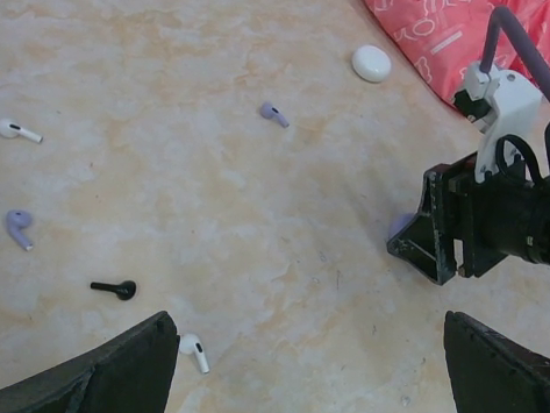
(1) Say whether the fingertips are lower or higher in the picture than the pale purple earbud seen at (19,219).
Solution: In the picture, the fingertips appear lower than the pale purple earbud seen at (19,219).
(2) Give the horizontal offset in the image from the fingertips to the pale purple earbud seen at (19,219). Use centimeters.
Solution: The lateral move that lines the hand up with the pale purple earbud seen at (19,219) is 22.1 centimeters to the left.
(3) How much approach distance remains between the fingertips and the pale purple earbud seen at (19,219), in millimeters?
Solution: Counting only the direction the gripper points, the pale purple earbud seen at (19,219) is ahead of the jaw tips by 163 millimeters.
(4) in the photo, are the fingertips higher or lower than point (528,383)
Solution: In the photo, the fingertips appear higher than point (528,383).
